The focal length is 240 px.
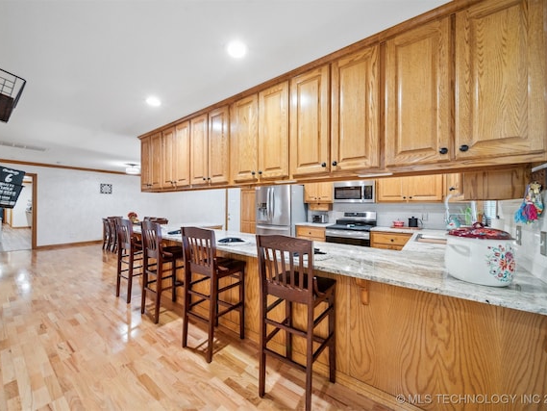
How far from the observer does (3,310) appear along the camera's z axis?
2.57 m

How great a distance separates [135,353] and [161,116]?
8.34 feet

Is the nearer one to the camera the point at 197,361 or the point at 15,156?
the point at 197,361

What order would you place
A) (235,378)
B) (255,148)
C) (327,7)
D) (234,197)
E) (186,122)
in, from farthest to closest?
(234,197)
(186,122)
(255,148)
(235,378)
(327,7)

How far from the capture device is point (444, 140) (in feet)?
4.70

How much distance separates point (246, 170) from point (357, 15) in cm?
140

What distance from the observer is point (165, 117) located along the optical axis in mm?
2975

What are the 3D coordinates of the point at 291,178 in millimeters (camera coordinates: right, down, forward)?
(153, -233, 2088)

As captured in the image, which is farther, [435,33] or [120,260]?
[120,260]

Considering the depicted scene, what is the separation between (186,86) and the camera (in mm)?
2244

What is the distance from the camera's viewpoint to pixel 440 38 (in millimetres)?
1452

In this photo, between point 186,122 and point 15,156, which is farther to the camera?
point 15,156

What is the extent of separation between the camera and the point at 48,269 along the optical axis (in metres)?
4.27

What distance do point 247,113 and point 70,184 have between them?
7037 millimetres

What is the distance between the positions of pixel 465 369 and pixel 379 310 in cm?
46

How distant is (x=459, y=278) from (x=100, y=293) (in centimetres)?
384

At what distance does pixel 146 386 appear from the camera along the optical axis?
1.57 metres

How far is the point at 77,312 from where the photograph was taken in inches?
101

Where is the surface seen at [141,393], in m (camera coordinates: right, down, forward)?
(-0.85, 1.20, 1.52)

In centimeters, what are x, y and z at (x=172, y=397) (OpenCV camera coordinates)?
(-64, 121, 150)

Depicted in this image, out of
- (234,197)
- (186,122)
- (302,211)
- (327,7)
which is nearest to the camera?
(327,7)

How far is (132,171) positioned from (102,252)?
211cm

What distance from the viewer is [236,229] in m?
5.96
